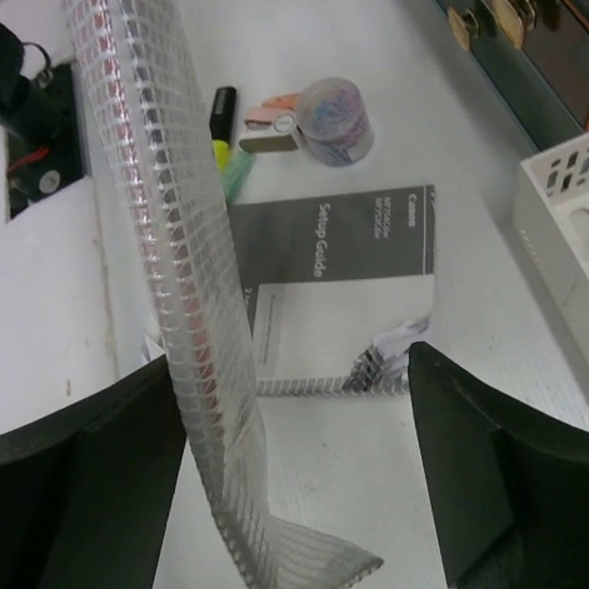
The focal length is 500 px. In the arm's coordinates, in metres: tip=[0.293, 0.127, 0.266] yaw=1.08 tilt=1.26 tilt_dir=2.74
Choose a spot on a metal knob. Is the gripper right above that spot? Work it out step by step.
Metal knob: at (514, 13)
Going straight down, the gripper lands at: (404, 433)
Gap right in the picture ≈ 0.102 m
Gap up in the picture ≈ 0.235 m
Picture right, in the arm's axes = (cos(yaw), sin(yaw)) = (cos(1.08), sin(1.08)) = (0.471, 0.882)
Picture up, in the arm's axes = (-sin(yaw), cos(yaw)) = (-0.882, 0.471)
Move = gap right × picture right + gap up × picture up = 0.102 × (0.471, 0.882) + 0.235 × (-0.882, 0.471) = (-0.159, 0.201) m
Goal = tip + move = (0.293, 0.127) + (-0.159, 0.201) = (0.134, 0.328) m
Length of the move = √((-0.159)² + 0.201²) = 0.256 m
Lined up (within 0.02 m)? 0.256 ≥ 0.02, so no
